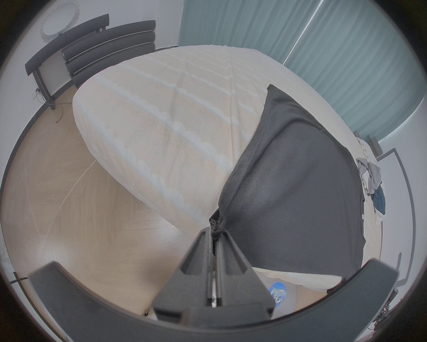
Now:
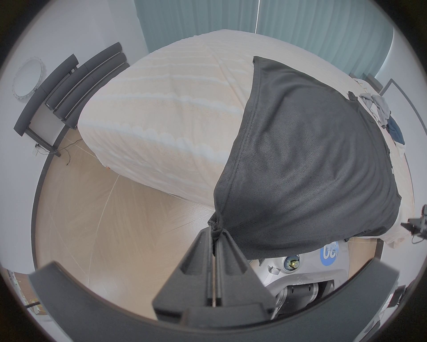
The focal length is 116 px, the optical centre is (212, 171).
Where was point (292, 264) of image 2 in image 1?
hidden
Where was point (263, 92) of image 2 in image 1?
[260, 146]
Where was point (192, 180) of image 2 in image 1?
[159, 210]
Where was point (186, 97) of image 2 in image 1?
[179, 125]
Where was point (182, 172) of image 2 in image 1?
[151, 202]
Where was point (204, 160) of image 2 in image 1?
[173, 206]
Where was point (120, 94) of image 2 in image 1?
[119, 88]
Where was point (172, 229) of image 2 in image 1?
[134, 229]
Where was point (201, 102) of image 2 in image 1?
[191, 139]
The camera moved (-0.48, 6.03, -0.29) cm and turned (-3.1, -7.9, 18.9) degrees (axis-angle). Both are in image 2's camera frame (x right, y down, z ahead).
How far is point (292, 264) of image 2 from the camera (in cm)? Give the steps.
In image 1: hidden, so can't triangulate
Depth by eye ≈ 19.2 cm
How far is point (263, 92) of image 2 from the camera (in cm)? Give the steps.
In image 1: (260, 146)
Lens distortion: too large to triangulate
Depth by eye ≈ 16.5 cm
